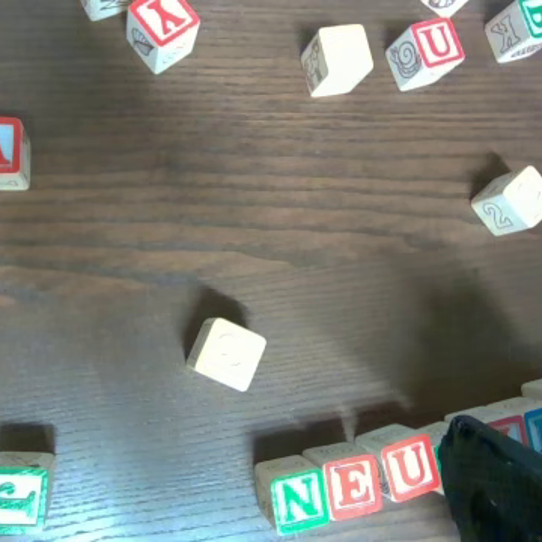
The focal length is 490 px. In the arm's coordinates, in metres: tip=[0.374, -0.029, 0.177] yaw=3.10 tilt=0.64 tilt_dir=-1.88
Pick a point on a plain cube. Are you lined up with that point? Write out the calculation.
Plain cube: at (517, 200)
Where the gripper would land, going straight down: (134, 380)
Offset right in the image ≈ 0.229 m
Offset up in the image ≈ 0.109 m
Image right, in the arm's axes = (cos(yaw), sin(yaw)) = (cos(3.10), sin(3.10)) = (-0.999, 0.042)
Image up, in the arm's axes = (-sin(yaw), cos(yaw)) = (-0.042, -0.999)
Move = offset right × image right + offset up × image up = 0.229 × (-0.999, 0.042) + 0.109 × (-0.042, -0.999) = (-0.233, -0.099) m
Goal = tip + move = (0.374, -0.029) + (-0.233, -0.099) = (0.141, -0.128) m
Length of the move = √((-0.233)² + (-0.099)²) = 0.253 m
Lined up (within 0.02 m)? 0.253 ≥ 0.02, so no
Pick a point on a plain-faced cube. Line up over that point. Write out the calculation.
Plain-faced cube: at (336, 57)
Where the gripper would land, going straight down: (134, 380)
Offset right in the image ≈ 0.111 m
Offset up in the image ≈ 0.189 m
Image right, in the arm's axes = (cos(yaw), sin(yaw)) = (cos(3.10), sin(3.10)) = (-0.999, 0.042)
Image up, in the arm's axes = (-sin(yaw), cos(yaw)) = (-0.042, -0.999)
Move = offset right × image right + offset up × image up = 0.111 × (-0.999, 0.042) + 0.189 × (-0.042, -0.999) = (-0.119, -0.184) m
Goal = tip + move = (0.374, -0.029) + (-0.119, -0.184) = (0.255, -0.213) m
Length of the move = √((-0.119)² + (-0.184)²) = 0.219 m
Lined up to begin with (within 0.02 m)? 0.219 ≥ 0.02, so no
